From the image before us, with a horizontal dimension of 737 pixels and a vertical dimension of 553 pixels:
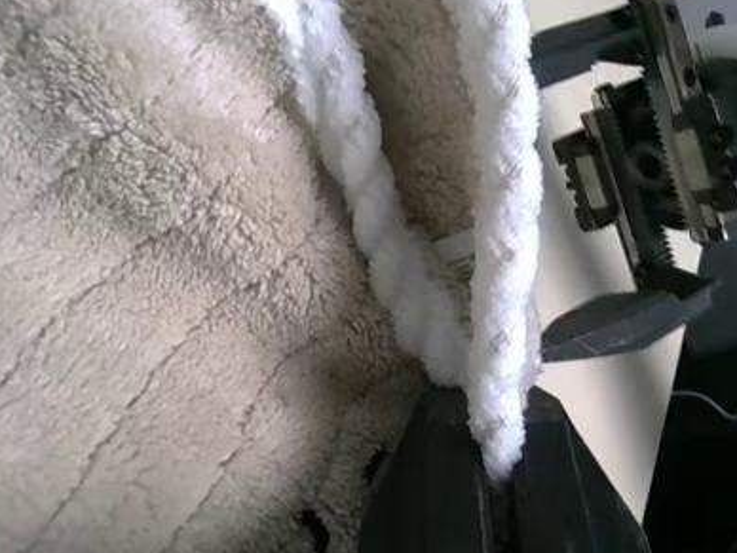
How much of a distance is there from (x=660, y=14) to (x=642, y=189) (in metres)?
0.057

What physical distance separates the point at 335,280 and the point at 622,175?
0.139m

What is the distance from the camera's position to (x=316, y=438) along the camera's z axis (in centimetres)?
16.4

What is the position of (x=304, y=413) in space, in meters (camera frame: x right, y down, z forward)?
(-0.014, 0.031, 0.166)

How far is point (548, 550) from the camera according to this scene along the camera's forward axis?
0.109m

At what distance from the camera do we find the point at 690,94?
233 mm

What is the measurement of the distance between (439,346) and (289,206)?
4.5 centimetres

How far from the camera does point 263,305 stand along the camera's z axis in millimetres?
167

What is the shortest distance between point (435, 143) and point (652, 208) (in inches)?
4.86

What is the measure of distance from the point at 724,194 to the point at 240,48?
15.8cm

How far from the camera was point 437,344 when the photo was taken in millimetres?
156

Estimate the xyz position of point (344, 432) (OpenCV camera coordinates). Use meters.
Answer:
(-0.005, 0.035, 0.165)

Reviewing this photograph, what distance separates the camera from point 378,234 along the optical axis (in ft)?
0.535

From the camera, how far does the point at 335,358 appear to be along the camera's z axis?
0.167 meters

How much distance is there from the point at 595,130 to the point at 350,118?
0.137m

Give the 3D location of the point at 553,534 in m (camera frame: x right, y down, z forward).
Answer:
(0.029, 0.040, 0.112)

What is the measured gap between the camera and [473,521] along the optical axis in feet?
0.369

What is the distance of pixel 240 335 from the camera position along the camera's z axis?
0.168 meters
